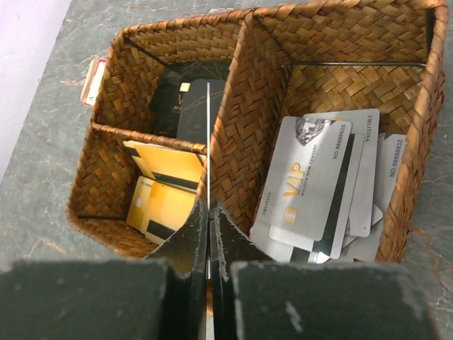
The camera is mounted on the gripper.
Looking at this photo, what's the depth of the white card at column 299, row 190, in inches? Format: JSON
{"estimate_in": 8.8}
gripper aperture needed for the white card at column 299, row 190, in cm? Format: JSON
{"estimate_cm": 5.1}
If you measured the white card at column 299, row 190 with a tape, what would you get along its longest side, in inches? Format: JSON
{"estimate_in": 3.3}
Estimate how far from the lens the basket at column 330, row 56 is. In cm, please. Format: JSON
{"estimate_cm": 23.0}
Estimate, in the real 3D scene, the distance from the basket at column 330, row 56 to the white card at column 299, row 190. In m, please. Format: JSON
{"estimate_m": 0.104}
